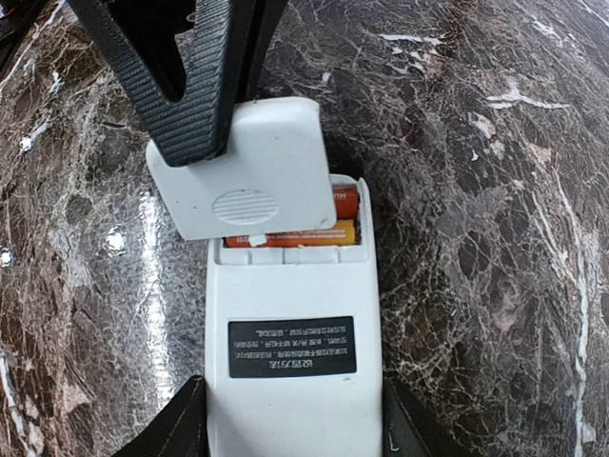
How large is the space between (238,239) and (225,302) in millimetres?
20

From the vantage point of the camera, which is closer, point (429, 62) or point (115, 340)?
point (115, 340)

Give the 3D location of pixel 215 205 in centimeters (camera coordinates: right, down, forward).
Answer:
(-2.2, -0.7, 8.8)

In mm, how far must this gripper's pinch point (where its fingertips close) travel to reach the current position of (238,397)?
20

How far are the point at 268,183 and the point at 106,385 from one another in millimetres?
100

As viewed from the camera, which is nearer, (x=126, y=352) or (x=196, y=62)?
(x=196, y=62)

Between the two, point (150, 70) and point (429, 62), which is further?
point (429, 62)

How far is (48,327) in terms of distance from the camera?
0.11m

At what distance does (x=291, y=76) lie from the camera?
0.15m

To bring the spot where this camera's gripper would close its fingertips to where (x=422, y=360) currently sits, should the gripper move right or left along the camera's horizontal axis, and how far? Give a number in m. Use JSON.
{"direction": "right", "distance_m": 0.044}

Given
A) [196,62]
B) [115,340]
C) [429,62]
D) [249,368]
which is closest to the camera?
[196,62]

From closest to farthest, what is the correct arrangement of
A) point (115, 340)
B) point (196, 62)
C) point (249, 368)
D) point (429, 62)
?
1. point (196, 62)
2. point (249, 368)
3. point (115, 340)
4. point (429, 62)

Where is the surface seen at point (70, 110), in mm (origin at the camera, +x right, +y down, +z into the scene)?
(-135, -71, 155)

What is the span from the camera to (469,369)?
100 millimetres

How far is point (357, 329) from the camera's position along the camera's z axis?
0.299 ft

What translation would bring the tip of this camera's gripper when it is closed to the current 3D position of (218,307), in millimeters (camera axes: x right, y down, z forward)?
(-23, -28, 0)

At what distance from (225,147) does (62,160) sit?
13.0 cm

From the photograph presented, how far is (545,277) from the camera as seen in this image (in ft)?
0.36

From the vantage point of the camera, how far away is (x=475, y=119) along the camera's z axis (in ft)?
0.46

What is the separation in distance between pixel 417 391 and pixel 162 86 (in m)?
0.12

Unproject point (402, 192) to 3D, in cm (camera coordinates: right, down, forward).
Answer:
(4.3, -1.5, 12.6)

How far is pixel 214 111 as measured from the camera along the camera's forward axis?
0.225 feet

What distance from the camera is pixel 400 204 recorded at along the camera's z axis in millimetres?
124

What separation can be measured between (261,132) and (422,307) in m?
0.08

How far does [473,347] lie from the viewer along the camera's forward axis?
10.3cm

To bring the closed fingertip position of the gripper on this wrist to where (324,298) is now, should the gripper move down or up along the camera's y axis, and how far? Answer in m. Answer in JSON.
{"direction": "up", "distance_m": 0.032}

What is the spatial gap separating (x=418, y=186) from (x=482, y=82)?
0.09 m
